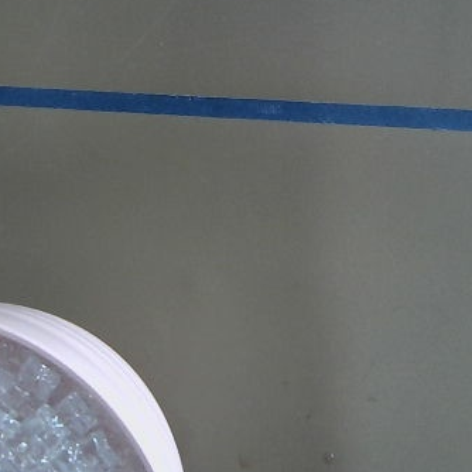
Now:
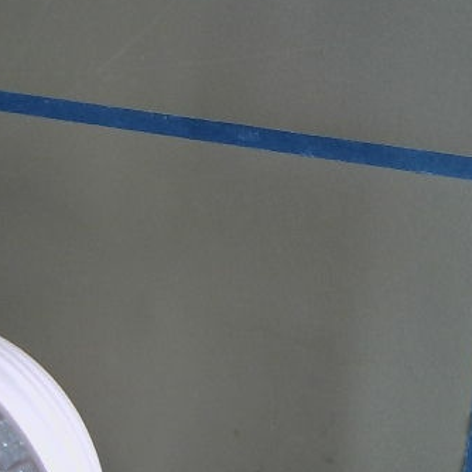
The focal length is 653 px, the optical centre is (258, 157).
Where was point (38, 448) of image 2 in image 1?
[121, 416]
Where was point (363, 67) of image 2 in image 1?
[375, 34]
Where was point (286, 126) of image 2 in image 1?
[305, 97]
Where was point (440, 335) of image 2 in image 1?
[465, 277]
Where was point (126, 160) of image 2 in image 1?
[156, 143]
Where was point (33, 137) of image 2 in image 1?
[64, 129]
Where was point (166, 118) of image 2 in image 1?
[190, 99]
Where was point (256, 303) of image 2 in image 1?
[292, 264]
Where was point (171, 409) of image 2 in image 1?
[223, 368]
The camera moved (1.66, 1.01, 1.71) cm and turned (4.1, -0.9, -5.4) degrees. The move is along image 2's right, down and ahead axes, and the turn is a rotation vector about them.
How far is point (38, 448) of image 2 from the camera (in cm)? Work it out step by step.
Match in image 1: (121, 416)
Lens distortion: small
Without the rotation = (121, 416) rotated by (-4.1, 0.9, 5.4) degrees = (101, 456)
Parallax in x = 101 - 38 = 63 px
Pixels from centre = 101 - 258 = -157 px
Depth = (focal length * move right - pixels from centre * move ahead) / parallax = (653 * 1.66 - (-157) * 1.71) / 63 = (1083.98 - (-268.47)) / 63 = 1352.45 / 63 = 21.5 cm
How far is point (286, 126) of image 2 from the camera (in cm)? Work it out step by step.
Match in image 1: (305, 97)
Lens distortion: small
Without the rotation = (305, 97) rotated by (-4.1, 0.9, 5.4) degrees = (318, 149)
Parallax in x = 318 - 286 = 32 px
Pixels from centre = 318 - 258 = 60 px
Depth = (focal length * move right - pixels from centre * move ahead) / parallax = (653 * 1.66 - 60 * 1.71) / 32 = (1083.98 - 102.6) / 32 = 981.38 / 32 = 30.7 cm
